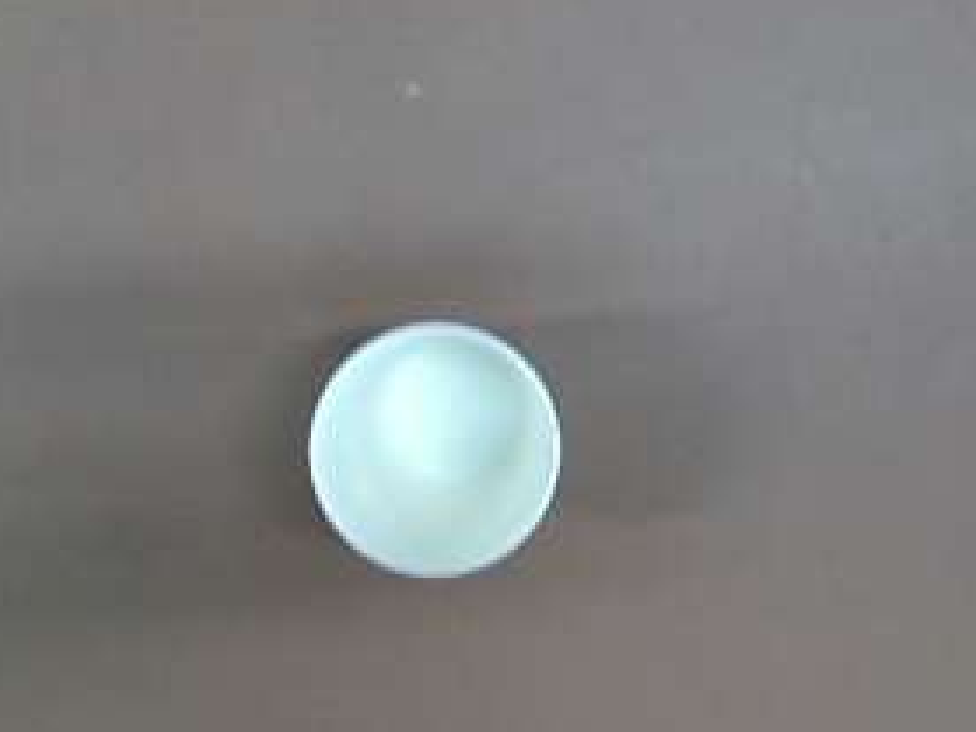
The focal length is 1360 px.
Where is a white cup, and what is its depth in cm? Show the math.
Position in the image: (432, 425)
Edges: (433, 323), (433, 576)
Span in pixels = 576 - 323 = 253 px
Physical span: about 8.7 cm
Distance = focal length * physical span / span in pixels = 1360 * 8.7 / 253 = 46.8 cm
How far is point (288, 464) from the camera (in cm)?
49.3
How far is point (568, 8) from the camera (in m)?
0.478
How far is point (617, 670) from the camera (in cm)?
50.3
